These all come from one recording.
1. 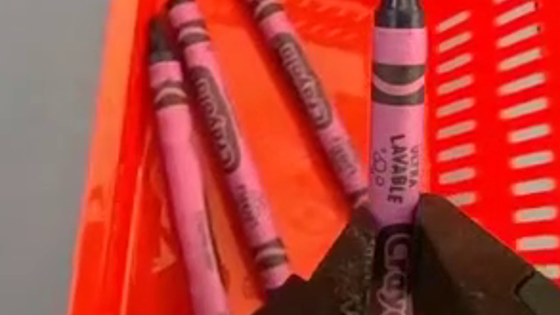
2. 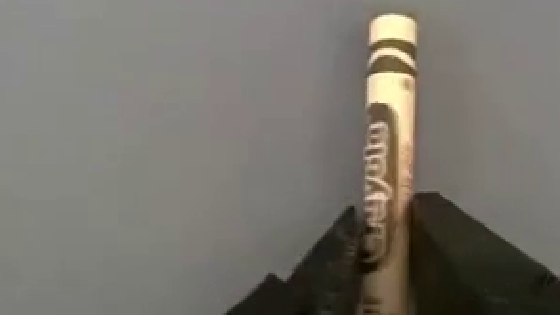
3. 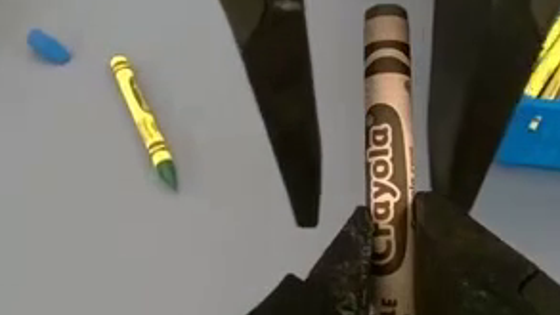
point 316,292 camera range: 2.8 inches.
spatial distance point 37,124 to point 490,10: 10.4 inches.
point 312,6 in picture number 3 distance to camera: 14.1 inches.
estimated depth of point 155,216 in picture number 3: 10.9 inches.
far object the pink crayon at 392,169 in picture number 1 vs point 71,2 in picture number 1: Point 71,2 in picture number 1.
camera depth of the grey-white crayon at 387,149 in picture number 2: 3.8 inches.
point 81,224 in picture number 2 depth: 4.0 inches.
